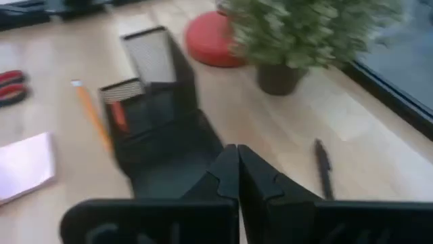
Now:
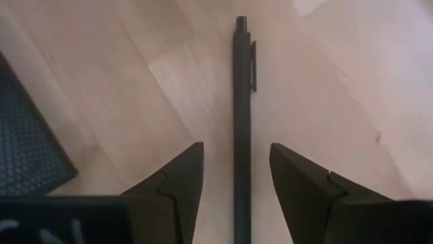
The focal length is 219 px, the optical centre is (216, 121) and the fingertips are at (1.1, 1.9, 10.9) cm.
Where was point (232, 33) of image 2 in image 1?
[313, 145]
